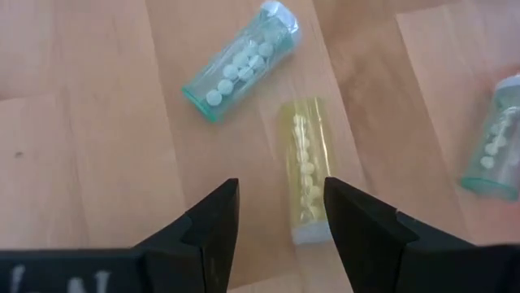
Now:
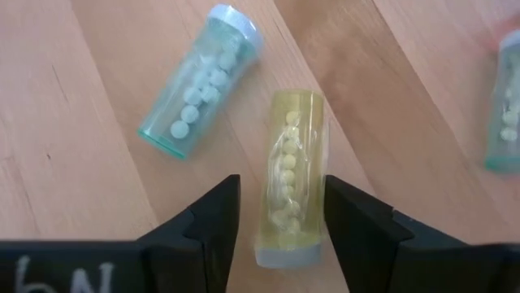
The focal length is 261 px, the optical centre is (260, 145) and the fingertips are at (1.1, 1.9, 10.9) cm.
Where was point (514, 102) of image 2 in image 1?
[497, 137]
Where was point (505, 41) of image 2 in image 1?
[501, 84]
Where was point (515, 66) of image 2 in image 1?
[504, 106]
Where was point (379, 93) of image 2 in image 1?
[388, 104]
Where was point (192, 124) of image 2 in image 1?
[226, 96]
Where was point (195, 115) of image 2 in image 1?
[229, 89]
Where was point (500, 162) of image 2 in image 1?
[475, 183]
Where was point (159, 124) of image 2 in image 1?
[198, 90]
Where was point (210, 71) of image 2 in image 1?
[251, 55]
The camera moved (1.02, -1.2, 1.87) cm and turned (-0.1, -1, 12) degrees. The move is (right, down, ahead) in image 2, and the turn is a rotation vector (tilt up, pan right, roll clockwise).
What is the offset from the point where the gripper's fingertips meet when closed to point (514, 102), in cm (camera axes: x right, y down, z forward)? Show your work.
Match in image 1: (497, 137)
Lens distortion: small
With the camera's turn undone = (497, 137) rotated by (0.1, 1, -12) degrees = (498, 86)
Disparity in x = 498 - 514 = -16 px
Pixels from centre = 498 - 260 = 238 px
Depth = (focal length * move right - pixels from centre * move ahead) / disparity = (261 * 1.02 - 238 * 1.87) / (-16) = (266.22 - 445.06) / (-16) = -178.84 / (-16) = 11.2 cm
Right of the camera ~ 11.1 cm
Down from the camera ~ -1.9 cm
Offset = (right, down, depth) - fingertips = (11.1, -1.9, 11.2) - (1.1, 1.9, 10.9) = (10.0, -3.8, 0.3) cm
Between the fingers? no
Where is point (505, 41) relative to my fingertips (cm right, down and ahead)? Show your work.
Match in image 1: (501, 84)
Lens distortion: small
With the camera's turn undone = (501, 84) rotated by (0.1, 1, -12) degrees = (491, 32)
Disparity in x = 491 - 505 = -14 px
Pixels from centre = 491 - 260 = 231 px
Depth = (focal length * move right - pixels from centre * move ahead) / disparity = (261 * 1.02 - 231 * 1.87) / (-14) = (266.22 - 431.97) / (-14) = -165.75 / (-14) = 11.8 cm
Right of the camera = (x - centre x) * depth / focal length = (505 - 260) * 11.8 / 261 = 11.1 cm
Down from the camera = (y - centre y) * depth / focal length = (41 - 145) * 11.8 / 261 = -4.7 cm
Offset = (right, down, depth) - fingertips = (11.1, -4.7, 11.8) - (1.1, 1.9, 10.9) = (10.0, -6.6, 0.9) cm
Between the fingers? no
